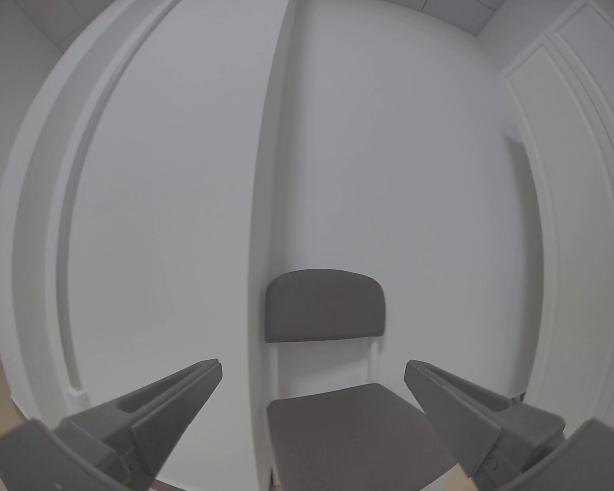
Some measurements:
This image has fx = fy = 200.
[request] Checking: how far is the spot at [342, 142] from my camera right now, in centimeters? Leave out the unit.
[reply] 73.5
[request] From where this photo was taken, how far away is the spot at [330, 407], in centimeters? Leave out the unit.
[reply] 43.4
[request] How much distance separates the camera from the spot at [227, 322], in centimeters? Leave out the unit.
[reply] 37.6
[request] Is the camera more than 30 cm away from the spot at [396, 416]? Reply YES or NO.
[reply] YES
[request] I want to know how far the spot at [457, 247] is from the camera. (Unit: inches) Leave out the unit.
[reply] 27.7
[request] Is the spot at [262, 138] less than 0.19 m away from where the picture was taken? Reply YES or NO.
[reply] NO
